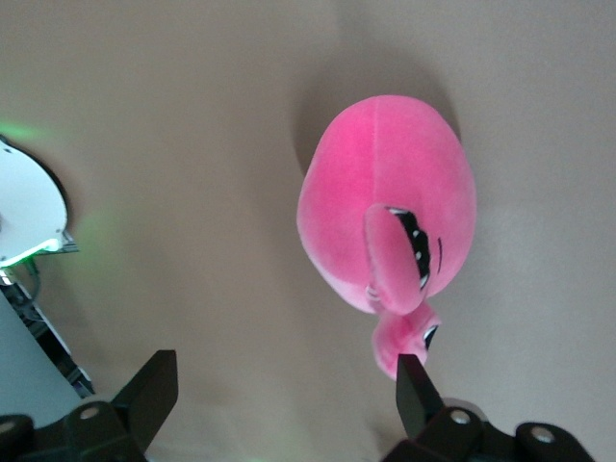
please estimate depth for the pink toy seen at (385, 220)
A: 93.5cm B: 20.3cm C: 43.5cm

B

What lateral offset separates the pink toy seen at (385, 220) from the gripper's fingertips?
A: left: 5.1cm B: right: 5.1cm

B

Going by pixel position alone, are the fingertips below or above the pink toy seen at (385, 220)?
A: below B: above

A

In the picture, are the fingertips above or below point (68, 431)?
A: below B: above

B

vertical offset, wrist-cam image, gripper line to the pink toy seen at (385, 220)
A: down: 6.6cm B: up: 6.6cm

B

